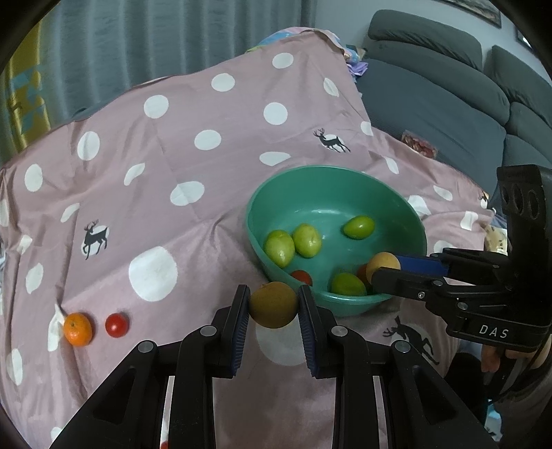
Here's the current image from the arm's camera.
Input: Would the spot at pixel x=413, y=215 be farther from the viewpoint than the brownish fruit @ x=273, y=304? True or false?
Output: True
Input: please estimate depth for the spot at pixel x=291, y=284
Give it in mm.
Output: About 165 millimetres
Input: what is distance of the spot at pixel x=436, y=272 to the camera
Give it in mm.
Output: About 133 millimetres
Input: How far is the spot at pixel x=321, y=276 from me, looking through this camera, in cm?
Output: About 25.2 centimetres
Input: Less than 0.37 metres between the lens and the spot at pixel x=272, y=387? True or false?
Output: True
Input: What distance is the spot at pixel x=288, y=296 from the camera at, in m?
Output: About 0.109 metres
